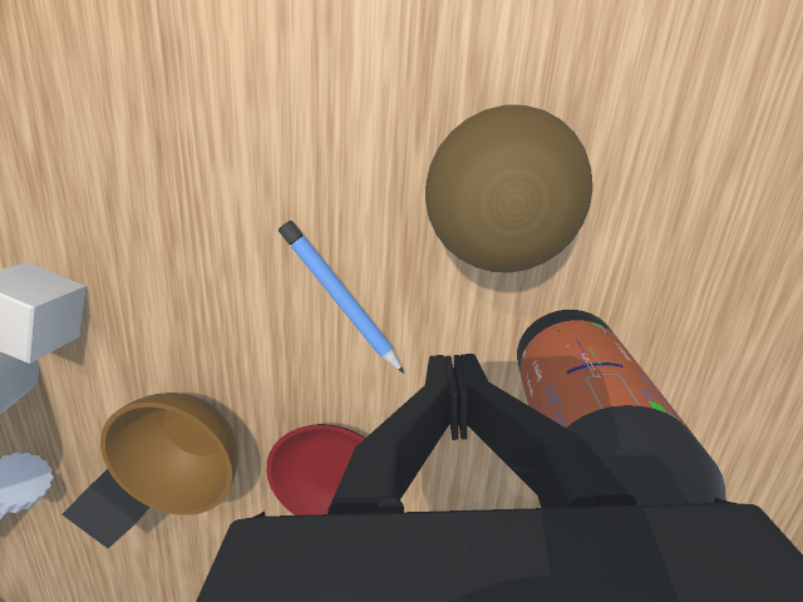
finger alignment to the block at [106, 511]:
202 millimetres left; 146 millimetres down.
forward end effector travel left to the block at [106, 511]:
75 millimetres.
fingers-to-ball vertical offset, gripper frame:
57 millimetres up.
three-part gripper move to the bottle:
55 millimetres right; 12 millimetres down; 2 millimetres back.
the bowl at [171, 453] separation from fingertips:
234 millimetres.
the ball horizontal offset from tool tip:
19 millimetres right.
